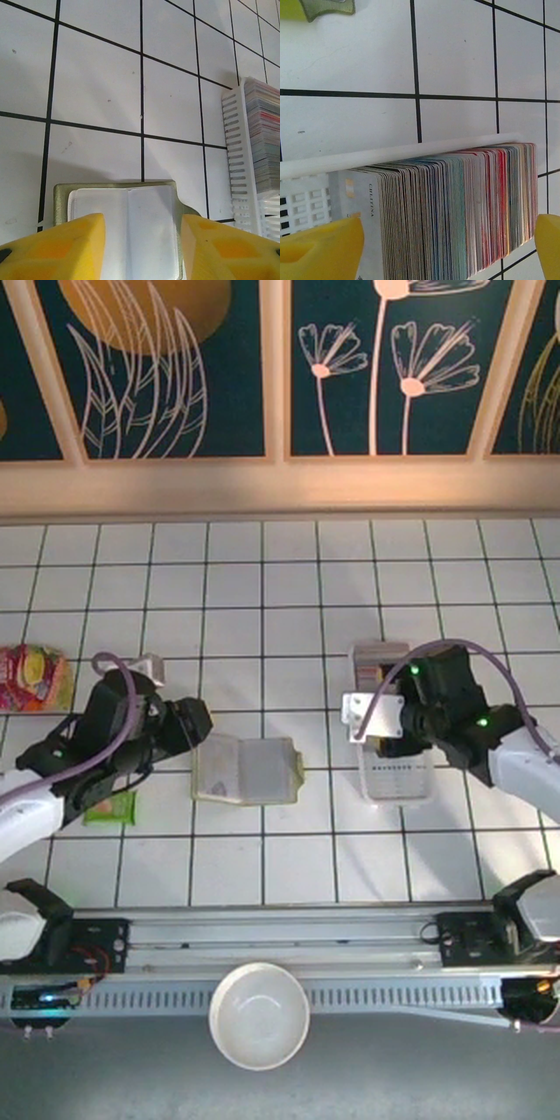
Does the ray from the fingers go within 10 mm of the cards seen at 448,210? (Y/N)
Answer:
N
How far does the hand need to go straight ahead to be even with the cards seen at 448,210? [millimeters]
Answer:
42 mm
